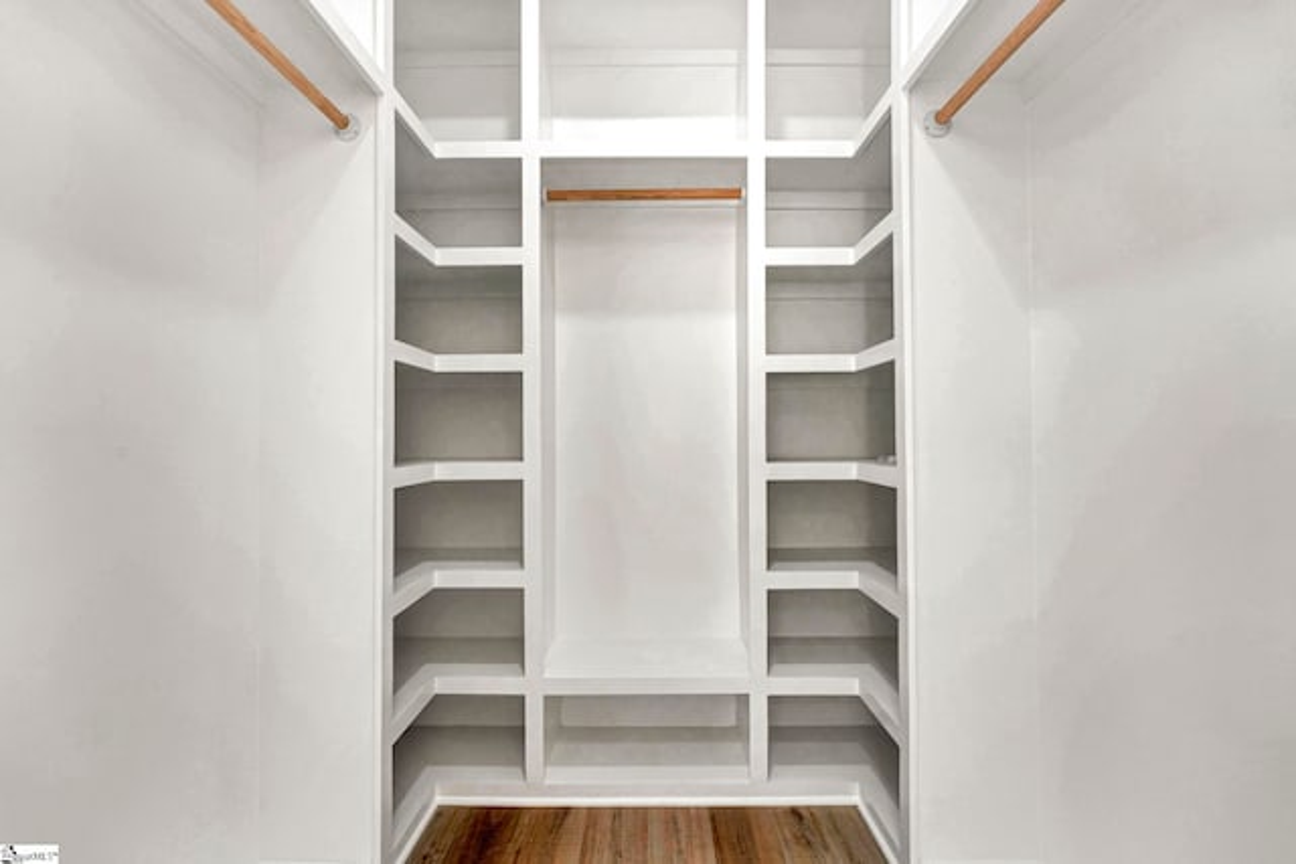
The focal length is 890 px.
Prompt: In this picture, how far from the camera is the recessed shelf niche seen at column 646, row 739? Use meters. Format: JSON
Response: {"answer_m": 2.78}

Prompt: In this picture, how far from the camera is the wood grain rod seen at column 644, row 193? Use meters. Format: JSON
Response: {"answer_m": 2.70}

Prompt: In this picture, how far from the camera is the white shelf board seen at column 644, row 148? Use meters. Format: JSON
Response: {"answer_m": 2.53}

Prompt: In this picture, how far from the camera is the empty shelf seen at column 649, row 664? Use meters. Format: JSON
Response: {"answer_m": 2.62}

Prompt: In this picture, how far from the camera is the spot at pixel column 1236, row 351? Use meters. Format: JSON
Response: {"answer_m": 1.59}

Prompt: In this picture, how far from the camera is the spot at pixel column 638, row 557? Use meters. Format: JSON
Response: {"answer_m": 2.90}

Prompt: Is the spot at pixel column 1139, row 385 at less than 0.78 m from the camera? Format: JSON
Response: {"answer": false}

Prompt: In three-dimensional space, how far apart are the recessed shelf niche seen at column 646, row 739 and the white shelf board seen at column 644, row 148? Use meters. Format: JSON
Response: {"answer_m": 1.78}

